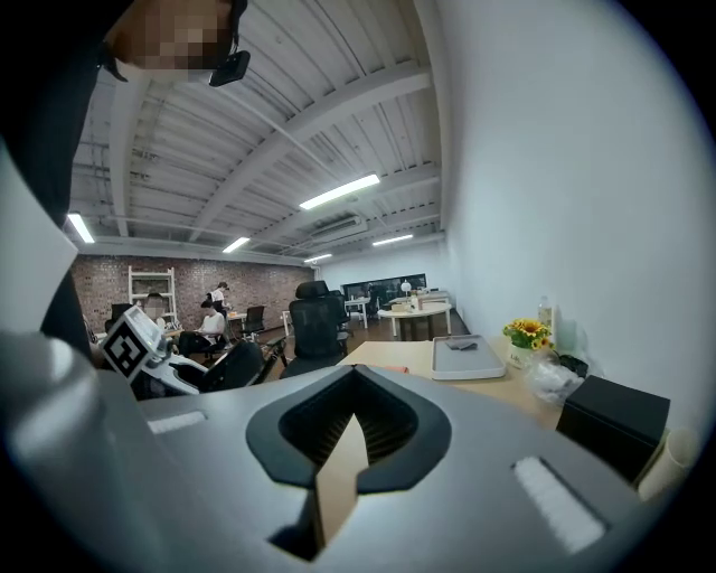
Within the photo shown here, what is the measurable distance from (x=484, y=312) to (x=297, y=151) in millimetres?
3129

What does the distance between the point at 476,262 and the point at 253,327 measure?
4.569 m

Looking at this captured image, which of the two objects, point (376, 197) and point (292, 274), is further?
point (292, 274)

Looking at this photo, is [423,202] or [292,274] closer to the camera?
[423,202]

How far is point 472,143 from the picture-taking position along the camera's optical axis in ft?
3.184

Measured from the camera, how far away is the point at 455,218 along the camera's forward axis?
256.0 centimetres

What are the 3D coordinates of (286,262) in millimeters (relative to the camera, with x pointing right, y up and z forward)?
(-2326, 762, 5202)

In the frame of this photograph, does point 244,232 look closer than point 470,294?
No

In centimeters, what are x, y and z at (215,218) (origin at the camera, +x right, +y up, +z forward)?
(-331.4, 155.4, 306.1)

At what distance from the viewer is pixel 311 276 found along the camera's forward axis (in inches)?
220.53

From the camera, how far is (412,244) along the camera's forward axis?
4645 millimetres

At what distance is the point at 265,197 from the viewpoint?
282.2cm

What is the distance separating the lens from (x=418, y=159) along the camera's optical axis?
226.0 cm

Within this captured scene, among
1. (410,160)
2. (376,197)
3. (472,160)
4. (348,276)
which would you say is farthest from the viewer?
(348,276)

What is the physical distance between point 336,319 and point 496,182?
5.720ft

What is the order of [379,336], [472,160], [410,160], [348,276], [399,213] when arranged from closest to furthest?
[472,160] → [410,160] → [379,336] → [399,213] → [348,276]

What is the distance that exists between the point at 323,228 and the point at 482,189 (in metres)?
3.816

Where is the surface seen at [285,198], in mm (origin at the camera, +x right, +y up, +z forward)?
(-1461, 1751, 3015)

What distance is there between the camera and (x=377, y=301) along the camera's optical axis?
4.844 metres

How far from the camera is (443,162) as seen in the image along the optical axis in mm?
1845

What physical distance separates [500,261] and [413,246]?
3.705m

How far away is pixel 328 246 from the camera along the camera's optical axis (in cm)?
495.4

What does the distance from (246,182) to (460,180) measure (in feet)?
9.228
